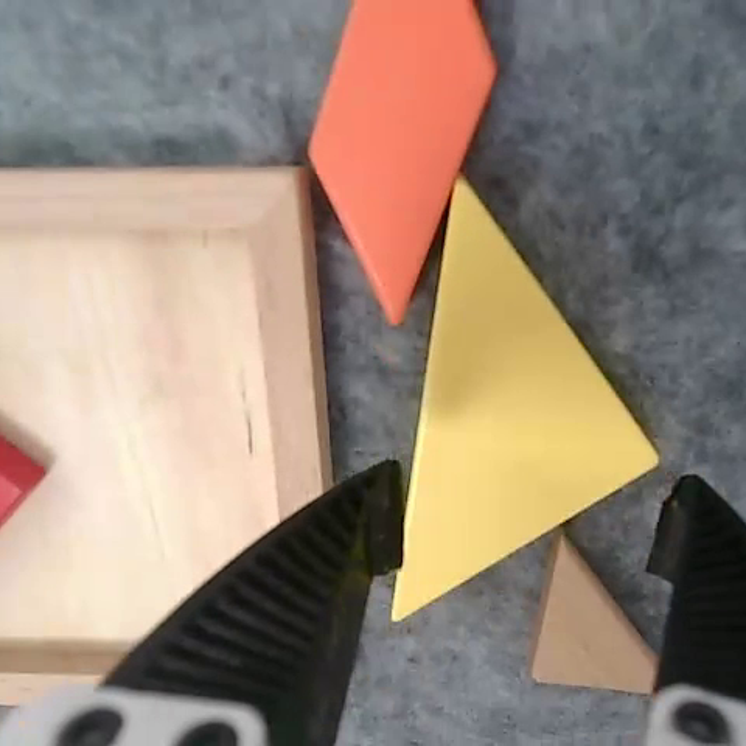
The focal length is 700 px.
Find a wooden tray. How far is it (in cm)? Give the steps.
Position in the image: (132, 314)
Endpoints: (13, 435), (327, 435)
Span in pixels = 327 - 13 = 314 px
Real span ≈ 7.0 cm
Depth = focal length × real span / span in pixels = 700 × 7.0 / 314 = 15.6 cm
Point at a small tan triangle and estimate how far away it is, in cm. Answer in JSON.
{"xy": [588, 645], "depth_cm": 15.7}
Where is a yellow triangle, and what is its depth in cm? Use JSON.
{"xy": [526, 434], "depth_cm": 14.1}
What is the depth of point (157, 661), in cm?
8.1
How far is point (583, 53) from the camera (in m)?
0.123
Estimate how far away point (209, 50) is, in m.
0.125
